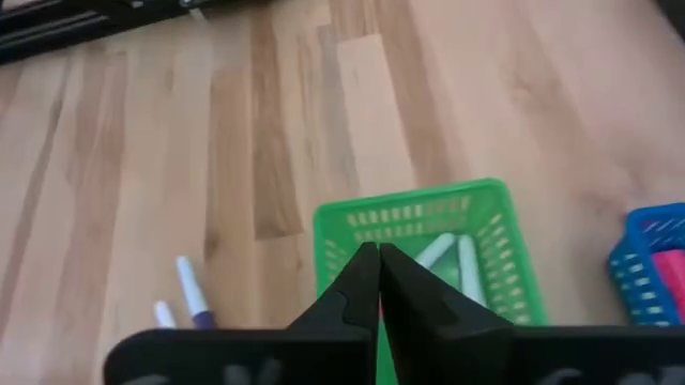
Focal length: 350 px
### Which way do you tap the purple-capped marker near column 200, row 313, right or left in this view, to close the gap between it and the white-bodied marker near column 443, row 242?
Right

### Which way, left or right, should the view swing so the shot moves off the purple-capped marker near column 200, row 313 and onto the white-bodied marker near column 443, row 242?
Right

